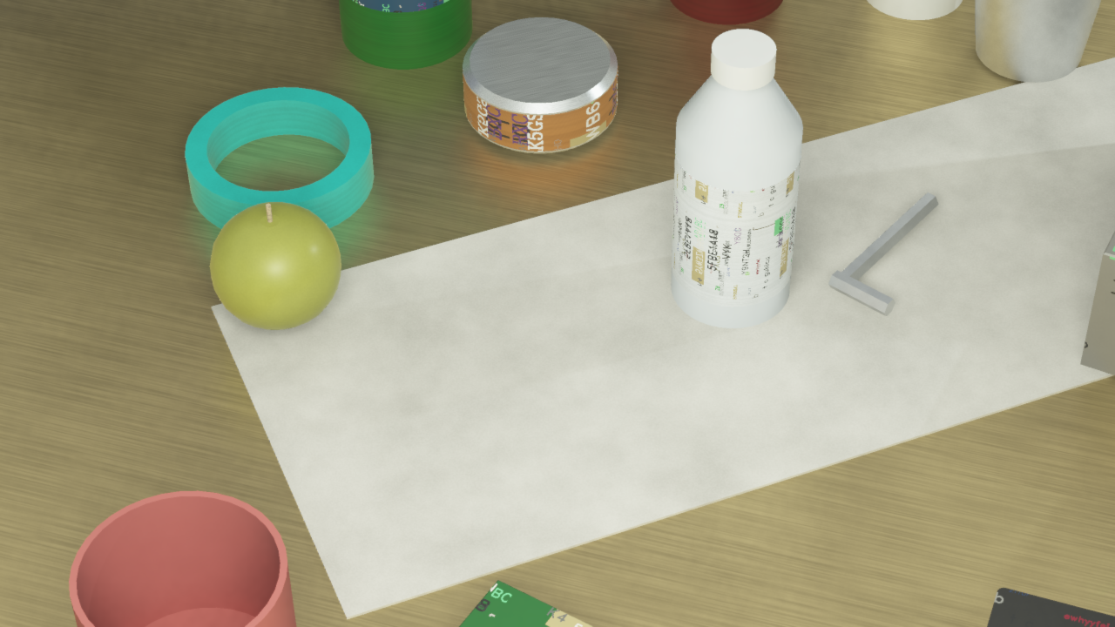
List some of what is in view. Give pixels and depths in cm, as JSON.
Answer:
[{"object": "bottle", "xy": [736, 188], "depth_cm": 109.4}, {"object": "hex key", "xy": [875, 252], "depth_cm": 118.5}]

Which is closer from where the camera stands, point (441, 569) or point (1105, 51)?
point (441, 569)

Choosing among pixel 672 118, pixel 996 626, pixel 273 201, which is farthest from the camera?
pixel 672 118

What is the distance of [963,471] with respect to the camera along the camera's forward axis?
108.8 cm

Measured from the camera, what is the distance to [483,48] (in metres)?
1.271

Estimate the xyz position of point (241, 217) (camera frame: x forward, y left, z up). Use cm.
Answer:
(113.7, 15.5, 4.7)

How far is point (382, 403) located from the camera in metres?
1.122

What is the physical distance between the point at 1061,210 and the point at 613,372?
0.873 ft

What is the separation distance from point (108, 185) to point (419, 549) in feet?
1.032

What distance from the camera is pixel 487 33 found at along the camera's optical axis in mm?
1281

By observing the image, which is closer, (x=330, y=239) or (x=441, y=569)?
(x=441, y=569)

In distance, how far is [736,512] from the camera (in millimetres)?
1071

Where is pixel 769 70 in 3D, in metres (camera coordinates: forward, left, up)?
(1.072, -0.098, 0.112)

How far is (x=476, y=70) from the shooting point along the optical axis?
1257mm

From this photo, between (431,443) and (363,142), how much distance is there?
0.671ft

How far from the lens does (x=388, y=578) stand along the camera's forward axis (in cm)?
104.3

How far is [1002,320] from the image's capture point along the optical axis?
1.160m

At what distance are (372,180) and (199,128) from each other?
0.097 meters
